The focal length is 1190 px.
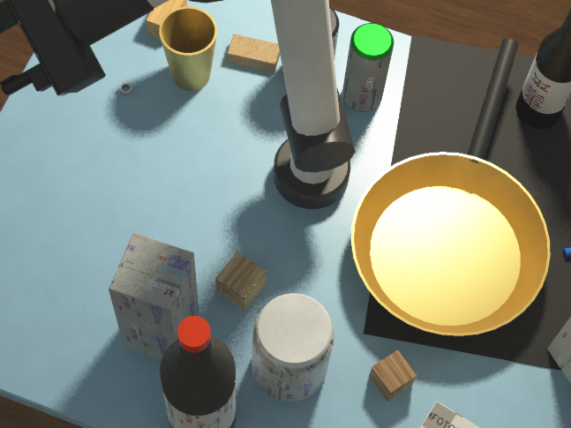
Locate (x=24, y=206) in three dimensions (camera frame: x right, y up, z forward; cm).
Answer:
(-32.2, 0.9, 147.4)

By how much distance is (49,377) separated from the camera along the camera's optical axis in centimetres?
138.4

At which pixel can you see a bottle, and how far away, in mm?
[557, 67], 1418 mm

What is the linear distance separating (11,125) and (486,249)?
620 mm

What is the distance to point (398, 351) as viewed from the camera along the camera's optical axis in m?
1.374

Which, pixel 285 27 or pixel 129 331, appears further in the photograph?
pixel 129 331

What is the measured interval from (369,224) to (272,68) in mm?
257

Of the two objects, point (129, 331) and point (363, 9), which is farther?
point (363, 9)

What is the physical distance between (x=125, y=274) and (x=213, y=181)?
0.948ft

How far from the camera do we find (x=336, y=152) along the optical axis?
137.1 centimetres

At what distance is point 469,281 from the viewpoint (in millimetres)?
1447

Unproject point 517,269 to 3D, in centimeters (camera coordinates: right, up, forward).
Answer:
(28.5, -6.8, 145.6)

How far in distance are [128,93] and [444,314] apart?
49.3 centimetres

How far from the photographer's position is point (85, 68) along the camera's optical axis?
109.5 cm

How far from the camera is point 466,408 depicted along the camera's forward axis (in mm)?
1386

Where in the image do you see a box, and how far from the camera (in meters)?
(153, 294), 1.232 meters

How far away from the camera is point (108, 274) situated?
1.440m

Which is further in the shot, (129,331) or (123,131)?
(123,131)

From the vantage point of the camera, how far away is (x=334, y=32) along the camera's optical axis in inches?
57.29

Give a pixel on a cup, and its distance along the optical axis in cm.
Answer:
(189, 38), 153.2 cm
